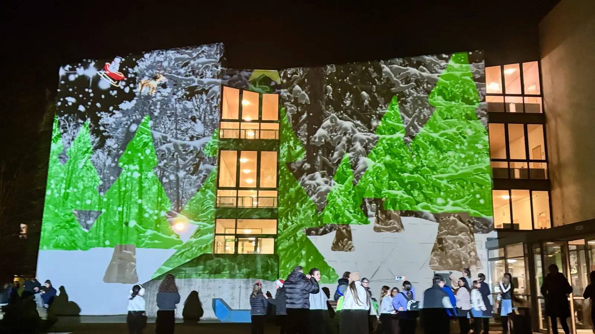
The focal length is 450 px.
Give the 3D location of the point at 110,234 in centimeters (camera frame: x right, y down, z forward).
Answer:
(-555, 200, 1338)

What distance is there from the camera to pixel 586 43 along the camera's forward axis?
13859 mm

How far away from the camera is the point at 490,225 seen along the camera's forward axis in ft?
42.5

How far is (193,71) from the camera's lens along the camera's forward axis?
1434 cm

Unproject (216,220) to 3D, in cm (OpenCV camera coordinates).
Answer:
(-264, 177, 1473)

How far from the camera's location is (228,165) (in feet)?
55.8

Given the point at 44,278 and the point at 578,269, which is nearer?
the point at 578,269

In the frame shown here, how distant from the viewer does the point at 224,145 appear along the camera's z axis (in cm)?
1467

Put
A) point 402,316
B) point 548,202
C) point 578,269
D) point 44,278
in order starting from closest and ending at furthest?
point 402,316
point 578,269
point 44,278
point 548,202

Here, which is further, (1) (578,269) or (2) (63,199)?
(2) (63,199)

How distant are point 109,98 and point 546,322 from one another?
1393 cm

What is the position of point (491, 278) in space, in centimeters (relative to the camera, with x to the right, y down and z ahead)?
(551, 317, 1282)

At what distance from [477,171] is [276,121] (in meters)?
6.54

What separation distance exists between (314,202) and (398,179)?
2554mm

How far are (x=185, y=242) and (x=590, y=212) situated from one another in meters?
12.1

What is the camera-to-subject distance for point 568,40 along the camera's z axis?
48.6 ft

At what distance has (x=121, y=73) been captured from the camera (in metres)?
14.3

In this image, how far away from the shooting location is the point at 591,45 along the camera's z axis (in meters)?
13.6

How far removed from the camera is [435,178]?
13219 millimetres

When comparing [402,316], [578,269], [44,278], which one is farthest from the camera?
[44,278]

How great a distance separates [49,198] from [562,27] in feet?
57.3

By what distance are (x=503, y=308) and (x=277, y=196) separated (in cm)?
678

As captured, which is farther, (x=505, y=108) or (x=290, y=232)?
(x=505, y=108)
